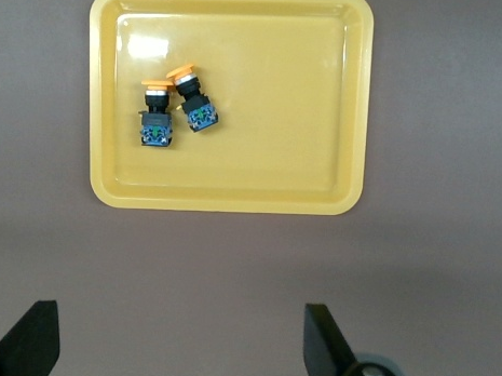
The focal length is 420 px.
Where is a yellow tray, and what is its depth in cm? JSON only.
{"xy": [281, 56], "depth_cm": 52.0}
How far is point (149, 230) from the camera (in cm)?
54.8
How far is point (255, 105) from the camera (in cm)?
52.8
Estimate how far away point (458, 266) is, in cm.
54.1
